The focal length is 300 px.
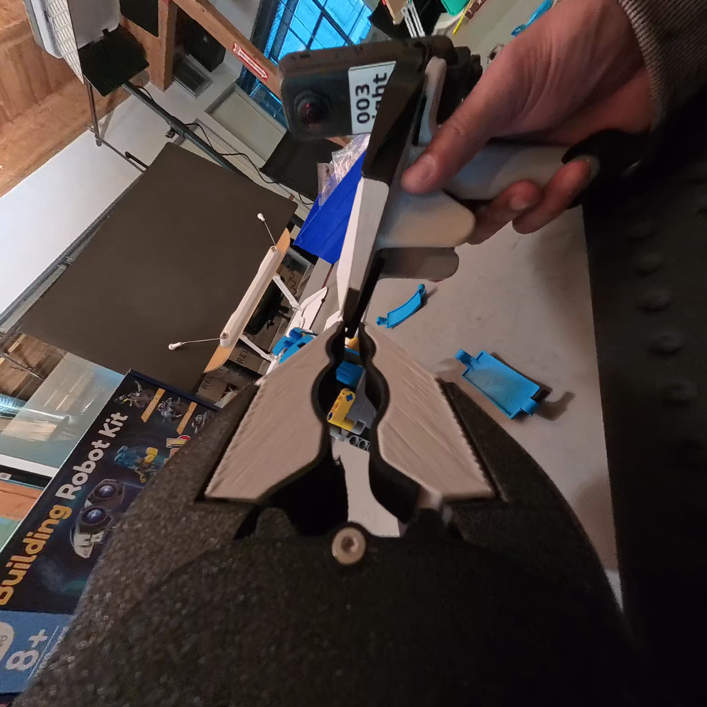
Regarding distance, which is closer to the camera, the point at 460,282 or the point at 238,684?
the point at 238,684

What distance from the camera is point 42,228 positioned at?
3095 millimetres

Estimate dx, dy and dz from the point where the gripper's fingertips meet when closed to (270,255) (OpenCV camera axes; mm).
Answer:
(-155, -168, 402)

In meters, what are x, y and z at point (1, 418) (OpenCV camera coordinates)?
(-3.590, 0.659, 3.023)

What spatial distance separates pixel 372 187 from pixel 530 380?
0.135 metres

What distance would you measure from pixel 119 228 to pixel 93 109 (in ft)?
13.502

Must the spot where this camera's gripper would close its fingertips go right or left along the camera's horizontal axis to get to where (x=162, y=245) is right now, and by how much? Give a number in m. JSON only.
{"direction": "left", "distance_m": 0.351}

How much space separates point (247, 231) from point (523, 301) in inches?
21.02

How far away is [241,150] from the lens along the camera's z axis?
15.126 feet

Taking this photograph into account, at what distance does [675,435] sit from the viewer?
103 millimetres

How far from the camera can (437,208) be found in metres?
0.147

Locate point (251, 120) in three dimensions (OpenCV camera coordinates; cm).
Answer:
(-168.5, -385.4, 490.8)

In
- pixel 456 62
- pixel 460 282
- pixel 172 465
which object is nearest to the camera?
pixel 172 465

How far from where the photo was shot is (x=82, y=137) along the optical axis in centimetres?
345.9

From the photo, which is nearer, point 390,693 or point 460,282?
point 390,693

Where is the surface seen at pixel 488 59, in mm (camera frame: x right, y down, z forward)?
(235, -513, 516)

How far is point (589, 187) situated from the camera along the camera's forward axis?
0.172 metres

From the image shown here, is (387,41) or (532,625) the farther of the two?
(387,41)

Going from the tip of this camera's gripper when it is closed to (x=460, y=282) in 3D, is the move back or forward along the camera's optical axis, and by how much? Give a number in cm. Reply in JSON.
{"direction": "forward", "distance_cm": 12.4}

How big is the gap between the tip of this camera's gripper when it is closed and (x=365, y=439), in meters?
0.088

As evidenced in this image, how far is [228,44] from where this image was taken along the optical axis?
3.482 metres

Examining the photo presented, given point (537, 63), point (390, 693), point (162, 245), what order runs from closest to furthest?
point (390, 693), point (537, 63), point (162, 245)

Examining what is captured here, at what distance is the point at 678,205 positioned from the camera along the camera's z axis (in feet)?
0.451

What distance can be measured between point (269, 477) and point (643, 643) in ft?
0.407

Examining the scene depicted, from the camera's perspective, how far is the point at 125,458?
379 mm

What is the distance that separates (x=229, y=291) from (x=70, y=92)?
16.768ft

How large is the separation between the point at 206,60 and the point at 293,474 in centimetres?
670.0
